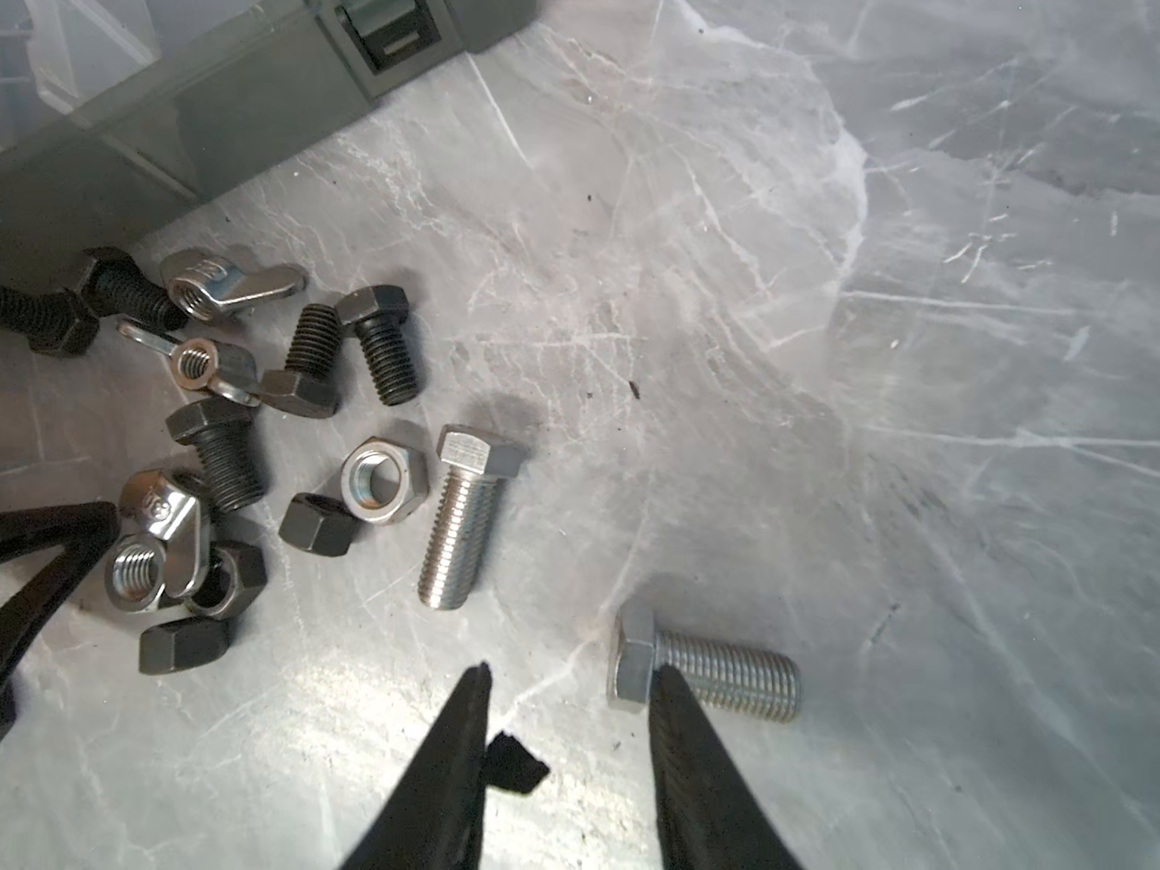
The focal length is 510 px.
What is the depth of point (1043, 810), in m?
0.131
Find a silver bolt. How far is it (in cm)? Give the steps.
Location: (718, 678)
Edges: (613, 651), (800, 673)
Apparent size = √((800 - 613)² + (673 - 651)²) = 188 px
Real size ≈ 5.0 cm
Distance from the camera = focal length · real size / apparent size = 510 · 5.0 / 188 = 13.6 cm
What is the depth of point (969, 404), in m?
0.149
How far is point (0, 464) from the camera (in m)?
0.195
